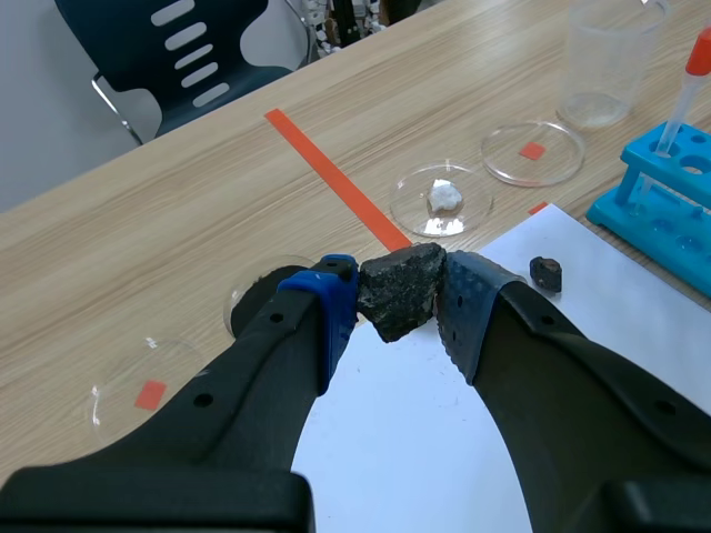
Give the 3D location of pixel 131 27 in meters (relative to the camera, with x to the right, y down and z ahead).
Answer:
(-0.487, -0.530, 0.925)

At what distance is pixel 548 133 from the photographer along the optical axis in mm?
424

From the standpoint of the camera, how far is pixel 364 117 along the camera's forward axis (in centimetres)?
49.2

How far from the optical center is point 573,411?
87 mm

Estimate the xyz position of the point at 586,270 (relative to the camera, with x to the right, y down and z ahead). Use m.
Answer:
(0.170, -0.003, 0.326)

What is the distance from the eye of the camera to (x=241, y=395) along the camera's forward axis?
7.7 centimetres

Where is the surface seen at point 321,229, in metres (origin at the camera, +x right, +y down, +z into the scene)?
(-0.034, -0.041, 0.399)

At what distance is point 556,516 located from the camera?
0.306 feet

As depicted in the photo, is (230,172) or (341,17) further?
(341,17)

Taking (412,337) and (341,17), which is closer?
(412,337)

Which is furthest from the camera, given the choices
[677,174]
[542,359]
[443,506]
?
[677,174]

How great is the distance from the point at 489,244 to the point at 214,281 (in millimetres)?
236

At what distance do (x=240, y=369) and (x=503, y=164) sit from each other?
38.1 cm

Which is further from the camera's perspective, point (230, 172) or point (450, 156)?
point (230, 172)

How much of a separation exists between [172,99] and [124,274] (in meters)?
0.867

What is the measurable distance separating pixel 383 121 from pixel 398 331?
0.386m

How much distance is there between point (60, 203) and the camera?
49.2 centimetres

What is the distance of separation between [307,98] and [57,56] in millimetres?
730

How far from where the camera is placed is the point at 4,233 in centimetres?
47.4

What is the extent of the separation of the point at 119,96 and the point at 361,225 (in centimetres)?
92.8

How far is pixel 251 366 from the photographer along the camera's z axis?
0.085 m

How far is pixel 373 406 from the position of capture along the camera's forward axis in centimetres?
29.2

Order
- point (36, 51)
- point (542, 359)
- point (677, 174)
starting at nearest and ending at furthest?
1. point (542, 359)
2. point (677, 174)
3. point (36, 51)
